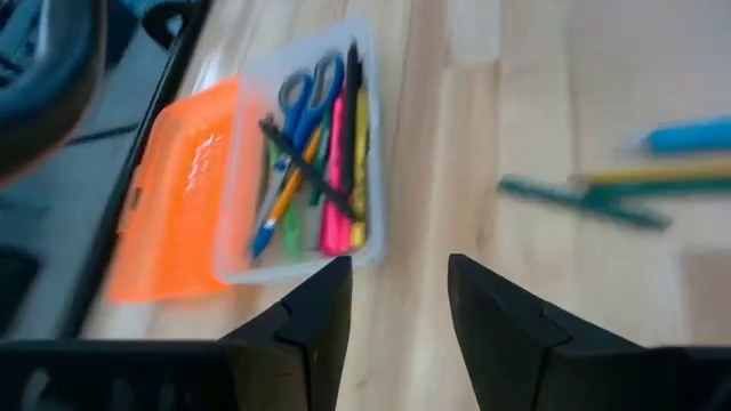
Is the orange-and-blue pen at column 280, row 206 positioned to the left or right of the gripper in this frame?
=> left
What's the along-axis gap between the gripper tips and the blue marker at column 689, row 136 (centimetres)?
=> 9.7 centimetres
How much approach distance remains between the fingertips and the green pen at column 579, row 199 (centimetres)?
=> 10.5 centimetres
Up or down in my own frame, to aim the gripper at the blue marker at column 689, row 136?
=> up
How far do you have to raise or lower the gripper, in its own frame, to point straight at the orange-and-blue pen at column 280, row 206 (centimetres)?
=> down 4.0 centimetres
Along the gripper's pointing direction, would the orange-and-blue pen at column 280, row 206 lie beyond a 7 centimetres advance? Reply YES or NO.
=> YES
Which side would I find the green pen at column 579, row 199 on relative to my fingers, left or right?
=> right
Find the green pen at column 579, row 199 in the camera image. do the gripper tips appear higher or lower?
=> lower
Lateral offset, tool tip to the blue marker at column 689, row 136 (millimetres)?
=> right 158 millimetres
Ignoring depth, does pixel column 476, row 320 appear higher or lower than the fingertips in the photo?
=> lower
